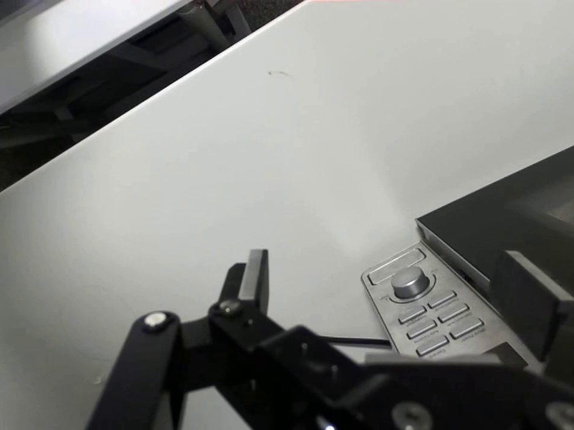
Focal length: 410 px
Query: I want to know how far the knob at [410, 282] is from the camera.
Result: 0.359 metres.
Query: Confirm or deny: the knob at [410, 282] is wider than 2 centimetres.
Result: yes
